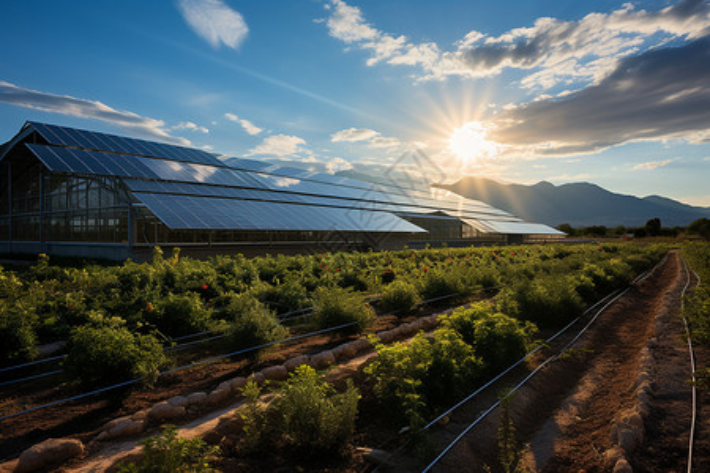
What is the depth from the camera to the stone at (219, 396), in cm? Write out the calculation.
Opposite edges: (207, 401), (230, 390)
Physical size parallel to the image plane: about 38.0 cm
Size in the image = sqrt((230 - 207)^2 + (401 - 390)^2) = 25 px
Focal length: about 410 px
Distance = focal length * physical size / size in the image = 410 * 38.0 / 25 = 623.2 cm
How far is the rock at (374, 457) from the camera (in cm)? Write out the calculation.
Opposite edges: (356, 450), (391, 455)
Physical size parallel to the image plane: about 39.1 cm
Size in the image = sqrt((391 - 356)^2 + (455 - 450)^2) = 35 px
Distance = focal length * physical size / size in the image = 410 * 39.1 / 35 = 458.0 cm
